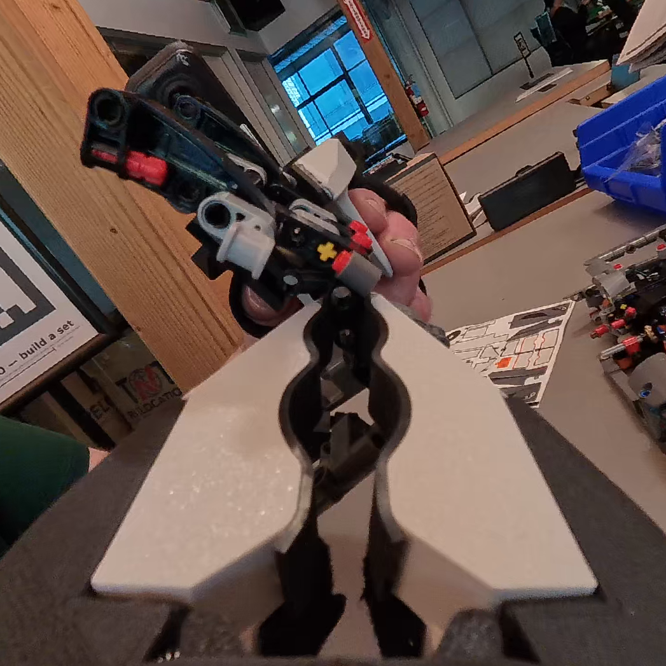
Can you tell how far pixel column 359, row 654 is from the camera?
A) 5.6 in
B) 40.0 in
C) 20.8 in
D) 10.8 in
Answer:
D
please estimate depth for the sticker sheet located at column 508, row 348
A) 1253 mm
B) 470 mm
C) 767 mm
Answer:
B
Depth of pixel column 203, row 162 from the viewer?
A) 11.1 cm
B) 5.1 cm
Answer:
A
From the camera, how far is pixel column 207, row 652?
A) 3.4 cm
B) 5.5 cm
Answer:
B
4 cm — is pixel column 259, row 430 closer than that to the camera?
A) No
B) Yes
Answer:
A
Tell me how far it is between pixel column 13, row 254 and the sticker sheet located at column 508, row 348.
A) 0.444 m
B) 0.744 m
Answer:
B
